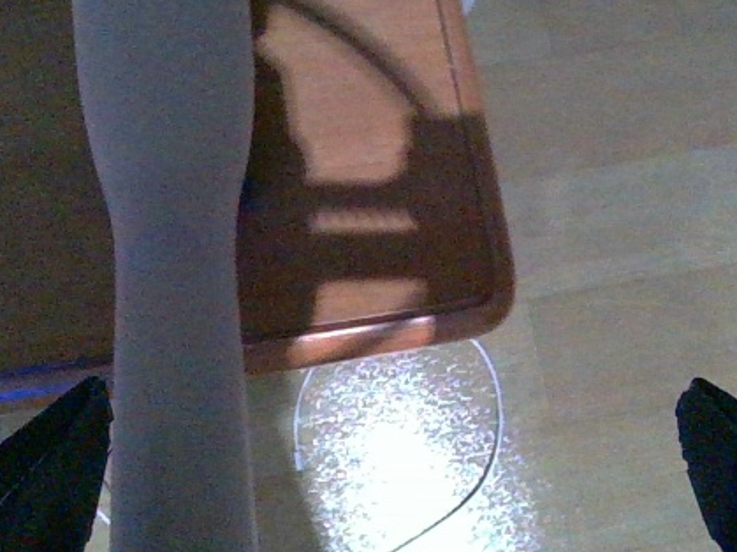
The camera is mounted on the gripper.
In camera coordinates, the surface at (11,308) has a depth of 18.3 cm.
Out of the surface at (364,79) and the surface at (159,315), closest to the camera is the surface at (159,315).
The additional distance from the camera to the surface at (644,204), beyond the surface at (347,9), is 58.3 cm.
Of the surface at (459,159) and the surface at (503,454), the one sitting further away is the surface at (503,454).
